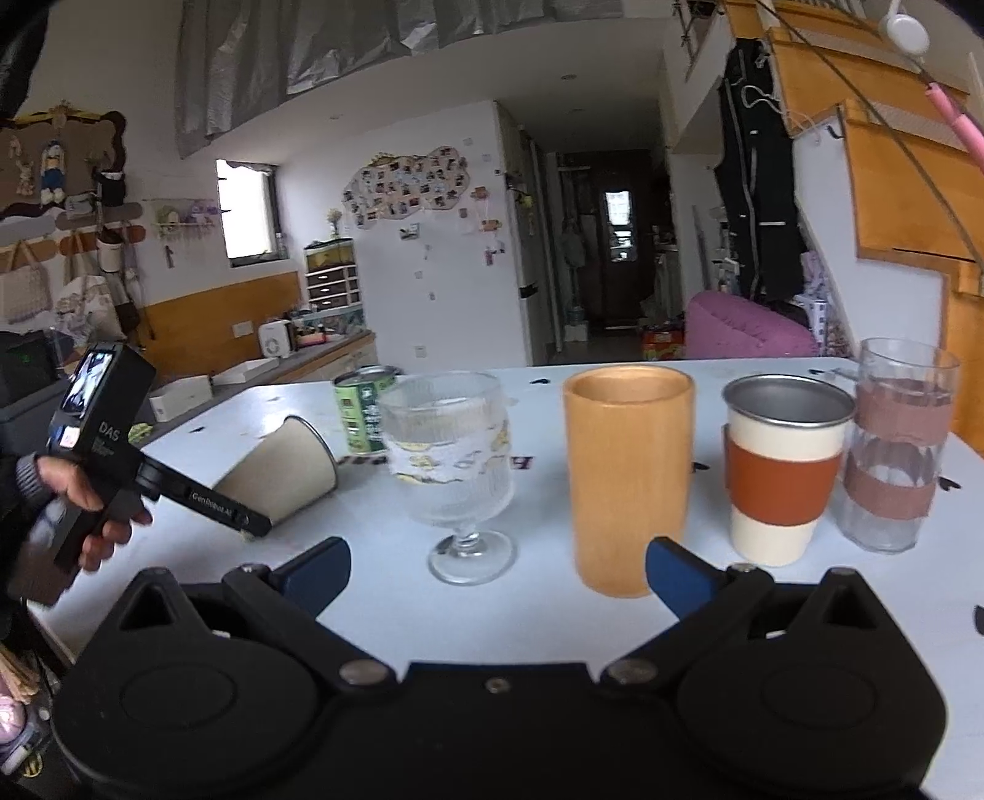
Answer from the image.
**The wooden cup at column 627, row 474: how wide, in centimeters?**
6.2

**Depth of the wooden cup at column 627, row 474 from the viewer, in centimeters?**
20.3

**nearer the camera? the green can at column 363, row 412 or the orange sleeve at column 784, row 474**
orange sleeve

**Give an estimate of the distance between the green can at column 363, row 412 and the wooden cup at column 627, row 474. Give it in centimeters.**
32.0

